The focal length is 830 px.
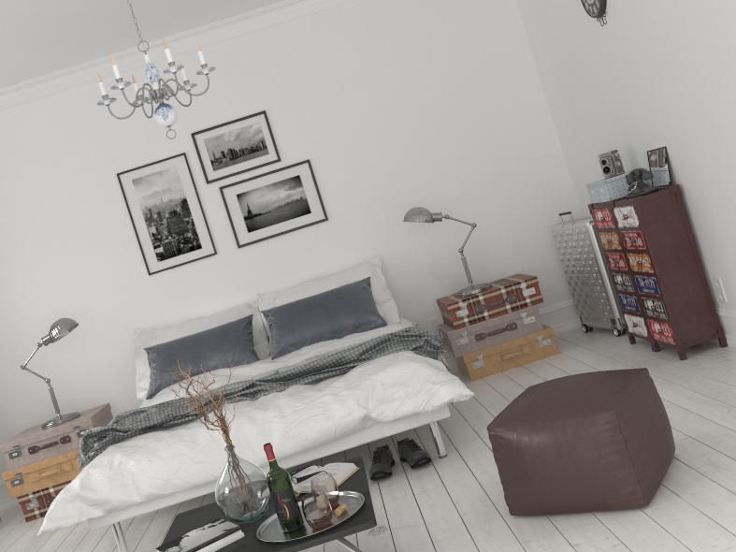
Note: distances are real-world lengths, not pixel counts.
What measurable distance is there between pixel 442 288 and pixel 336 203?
1047 mm

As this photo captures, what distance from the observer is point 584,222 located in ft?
18.6

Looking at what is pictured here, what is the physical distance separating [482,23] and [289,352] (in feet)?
9.53

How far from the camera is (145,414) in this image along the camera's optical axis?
14.7 ft

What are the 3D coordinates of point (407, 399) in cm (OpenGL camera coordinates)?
(19, -59, -400)

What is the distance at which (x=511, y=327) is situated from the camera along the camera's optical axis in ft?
18.8

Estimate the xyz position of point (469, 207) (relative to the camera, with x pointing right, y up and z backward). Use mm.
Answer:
(780, 528, -6392)

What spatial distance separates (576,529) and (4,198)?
16.3 feet

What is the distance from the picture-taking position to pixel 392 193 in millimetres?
6353

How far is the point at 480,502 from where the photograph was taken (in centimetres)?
347

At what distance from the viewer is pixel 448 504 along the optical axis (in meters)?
3.55

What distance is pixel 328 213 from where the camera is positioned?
6.33m

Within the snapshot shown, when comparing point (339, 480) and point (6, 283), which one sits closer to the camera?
point (339, 480)

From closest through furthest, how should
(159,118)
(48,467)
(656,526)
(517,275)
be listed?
(656,526) → (159,118) → (48,467) → (517,275)

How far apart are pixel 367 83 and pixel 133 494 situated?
3.61 m

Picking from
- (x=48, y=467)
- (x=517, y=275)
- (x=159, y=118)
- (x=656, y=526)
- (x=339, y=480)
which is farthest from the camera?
(x=517, y=275)

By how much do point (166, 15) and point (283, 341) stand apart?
2.39 meters

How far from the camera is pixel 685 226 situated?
15.2 feet

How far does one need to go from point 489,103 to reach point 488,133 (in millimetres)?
228

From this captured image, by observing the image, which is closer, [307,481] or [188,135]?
[307,481]

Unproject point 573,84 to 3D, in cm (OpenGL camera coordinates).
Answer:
(141, 132, -574)

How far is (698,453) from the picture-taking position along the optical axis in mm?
3306
